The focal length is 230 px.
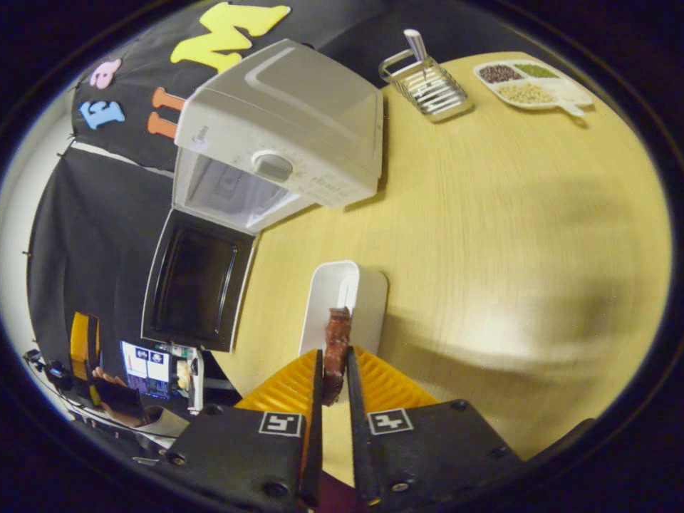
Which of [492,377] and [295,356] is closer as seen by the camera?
[492,377]

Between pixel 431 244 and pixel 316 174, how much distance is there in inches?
5.59

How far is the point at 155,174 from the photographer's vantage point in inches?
32.06

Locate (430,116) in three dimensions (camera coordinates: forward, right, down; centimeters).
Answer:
(22.5, 11.8, -20.3)

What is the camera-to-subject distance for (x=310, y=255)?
36.2 centimetres

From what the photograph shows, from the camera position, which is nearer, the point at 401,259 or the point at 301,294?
the point at 401,259

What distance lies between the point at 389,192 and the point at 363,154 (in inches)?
2.43

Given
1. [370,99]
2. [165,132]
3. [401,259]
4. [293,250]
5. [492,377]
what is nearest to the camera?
[492,377]

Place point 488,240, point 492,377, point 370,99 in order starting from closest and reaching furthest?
point 492,377 → point 488,240 → point 370,99

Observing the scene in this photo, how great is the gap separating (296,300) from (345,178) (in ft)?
0.745

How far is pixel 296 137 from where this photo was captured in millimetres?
184

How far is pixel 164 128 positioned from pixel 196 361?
1.395 m

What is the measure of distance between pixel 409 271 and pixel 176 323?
1.747 ft

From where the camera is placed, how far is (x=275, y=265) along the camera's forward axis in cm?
45.1

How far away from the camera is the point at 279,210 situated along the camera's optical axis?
16.17 inches

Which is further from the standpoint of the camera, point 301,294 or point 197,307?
point 197,307

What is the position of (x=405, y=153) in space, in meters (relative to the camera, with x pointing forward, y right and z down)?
(0.269, 0.086, -0.155)

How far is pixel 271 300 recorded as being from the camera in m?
0.421

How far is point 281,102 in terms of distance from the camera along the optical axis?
17.3 centimetres

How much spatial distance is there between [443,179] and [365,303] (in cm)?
16.8

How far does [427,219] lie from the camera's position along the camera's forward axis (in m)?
0.222

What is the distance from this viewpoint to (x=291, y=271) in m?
0.393

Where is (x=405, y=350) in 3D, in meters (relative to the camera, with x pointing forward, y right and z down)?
(0.191, 0.060, 0.098)
